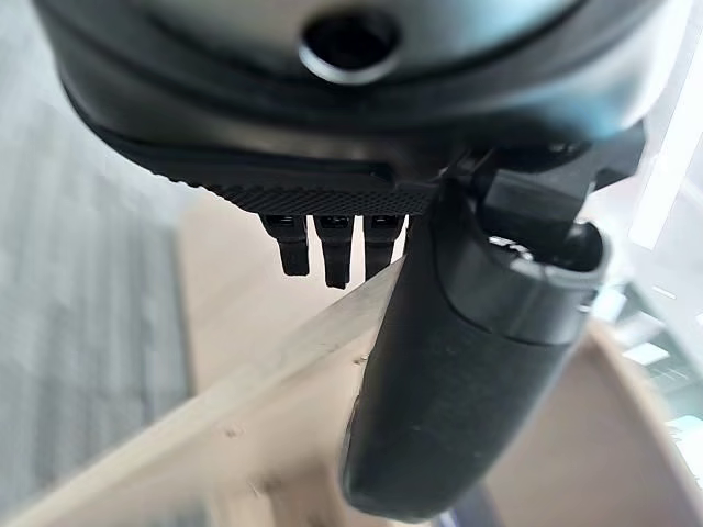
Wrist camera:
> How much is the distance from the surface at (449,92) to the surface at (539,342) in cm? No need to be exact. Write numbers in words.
four centimetres
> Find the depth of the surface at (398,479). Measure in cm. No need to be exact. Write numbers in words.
seven centimetres
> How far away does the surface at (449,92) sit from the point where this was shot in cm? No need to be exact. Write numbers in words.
five centimetres
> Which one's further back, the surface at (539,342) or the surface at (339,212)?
the surface at (339,212)
